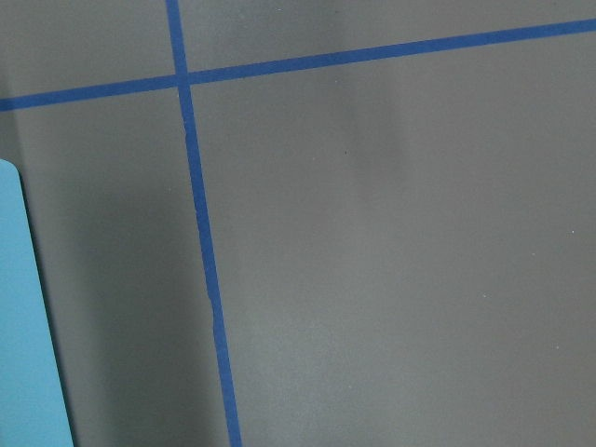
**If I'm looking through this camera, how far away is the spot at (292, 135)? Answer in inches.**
Around 14.2 in.

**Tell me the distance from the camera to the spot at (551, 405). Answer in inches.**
Around 14.8 in.

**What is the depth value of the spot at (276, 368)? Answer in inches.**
Around 14.5 in.

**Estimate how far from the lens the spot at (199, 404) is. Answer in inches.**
Around 14.5 in.

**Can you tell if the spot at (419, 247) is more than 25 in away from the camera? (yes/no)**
No.

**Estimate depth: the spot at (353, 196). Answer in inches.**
Around 14.4 in.

